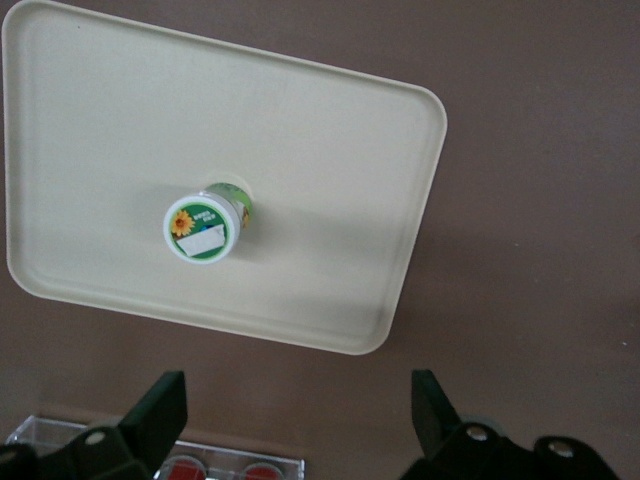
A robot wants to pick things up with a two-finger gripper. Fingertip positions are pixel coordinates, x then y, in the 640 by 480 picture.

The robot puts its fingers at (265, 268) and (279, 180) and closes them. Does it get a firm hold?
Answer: No

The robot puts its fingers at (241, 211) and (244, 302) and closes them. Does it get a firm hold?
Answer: No

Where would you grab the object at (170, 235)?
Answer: [[177, 185], [241, 254]]

